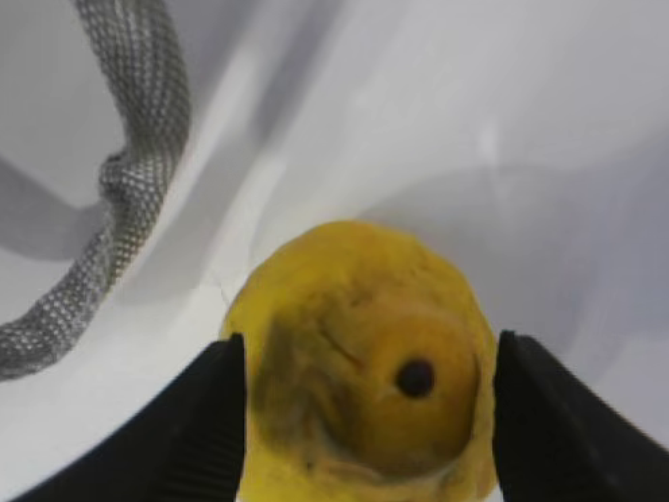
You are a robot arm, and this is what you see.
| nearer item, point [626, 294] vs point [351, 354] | point [351, 354] |
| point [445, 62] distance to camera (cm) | 18 |
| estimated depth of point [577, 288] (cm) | 19 |
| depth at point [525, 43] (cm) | 17 |
